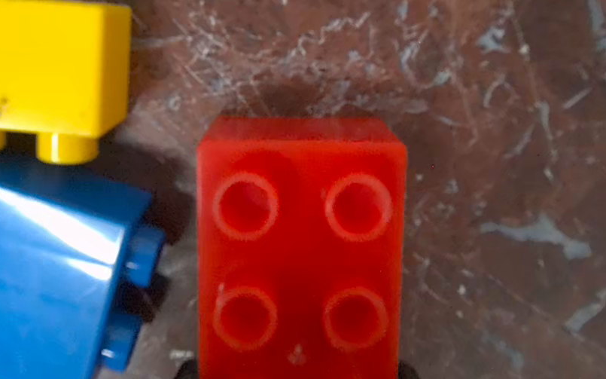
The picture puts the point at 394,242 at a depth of 7.7 cm.
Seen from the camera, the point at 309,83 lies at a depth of 9.3 cm.
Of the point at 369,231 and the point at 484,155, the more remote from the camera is the point at 484,155.
